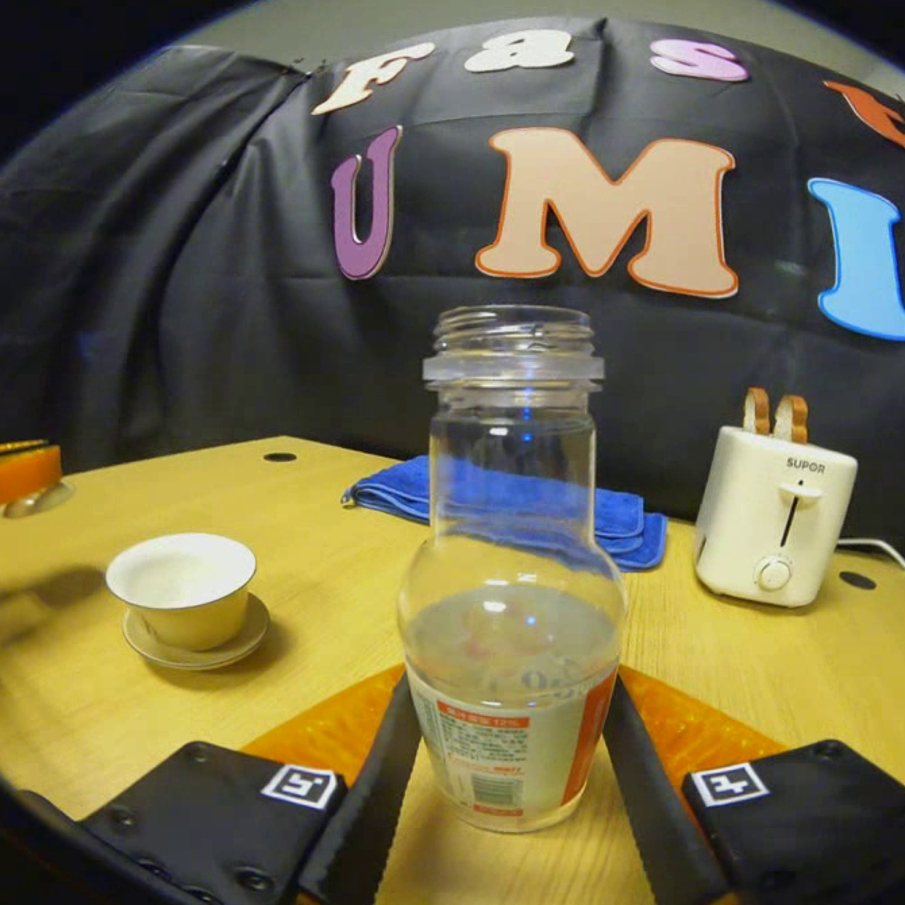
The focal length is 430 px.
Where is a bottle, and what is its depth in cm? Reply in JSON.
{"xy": [511, 604], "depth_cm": 8.7}
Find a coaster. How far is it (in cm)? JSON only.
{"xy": [169, 651], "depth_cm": 16.4}
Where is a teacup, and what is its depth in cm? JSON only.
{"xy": [199, 574], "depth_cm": 20.7}
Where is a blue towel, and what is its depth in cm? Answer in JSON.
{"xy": [391, 489], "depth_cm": 48.5}
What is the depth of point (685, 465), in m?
0.56
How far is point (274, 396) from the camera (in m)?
0.78
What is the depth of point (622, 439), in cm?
57.5
